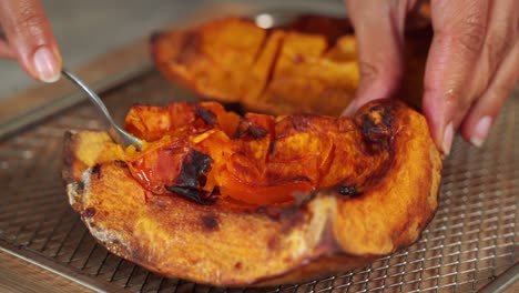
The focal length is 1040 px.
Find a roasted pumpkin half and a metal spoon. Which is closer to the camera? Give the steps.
Roasted pumpkin half: at (256, 191), depth ~ 40.2 cm
Metal spoon: at (100, 104), depth ~ 44.3 cm
Depths: 40.2 < 44.3
Closer to the camera: roasted pumpkin half
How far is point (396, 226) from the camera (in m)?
0.381
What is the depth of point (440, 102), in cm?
44.0
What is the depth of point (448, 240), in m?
0.451
